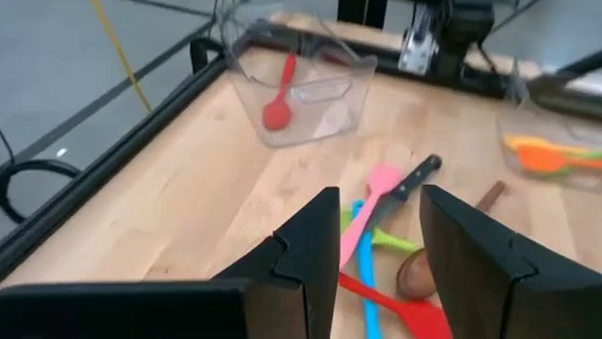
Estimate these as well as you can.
1. Should the pink spatula at 384,177 go down or up in the frame in order to reach the green spoon at 382,239?
down
2. Looking across the image horizontally, which side of the black-handled knife at 392,200 are the gripper fingers on?
left
3. Relative to the green spoon at 382,239, is the gripper positioned on the left or the right in this image?
left
